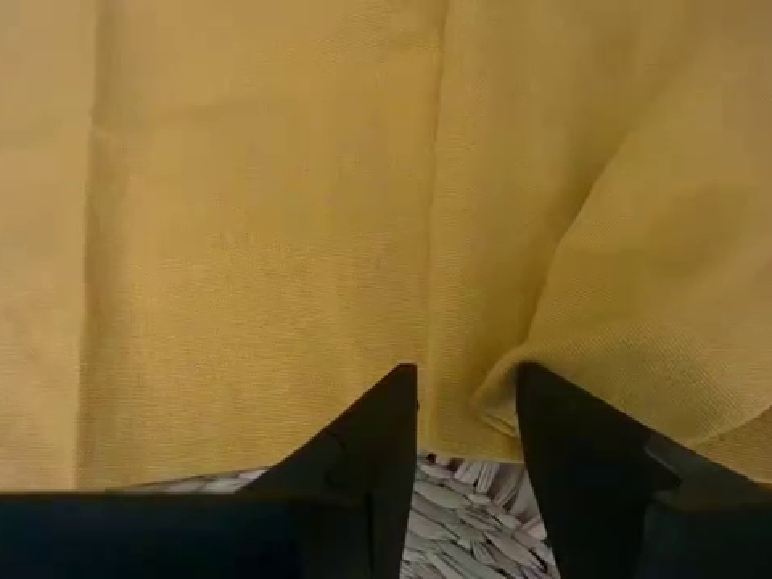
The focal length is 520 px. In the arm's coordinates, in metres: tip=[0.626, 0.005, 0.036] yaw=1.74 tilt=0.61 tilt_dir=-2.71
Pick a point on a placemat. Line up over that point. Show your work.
Placemat: pixel (452, 480)
Going straight down, the gripper lands at: (469, 386)
Error right in the image ≈ -0.005 m
Error up in the image ≈ -0.023 m
Image right, in the arm's axes = (cos(yaw), sin(yaw)) = (cos(1.74), sin(1.74)) = (-0.168, 0.986)
Image up, in the arm's axes = (-sin(yaw), cos(yaw)) = (-0.986, -0.168)
Move = error right × image right + error up × image up = -0.005 × (-0.168, 0.986) + (-0.023) × (-0.986, -0.168) = (0.024, -0.001) m
Target = tip + move = (0.626, 0.005) + (0.024, -0.001) = (0.650, 0.004) m
Length of the move = √(0.024² + (-0.001)²) = 0.024 m
Lined up before moving (within 0.02 m)? 0.024 ≥ 0.02, so no
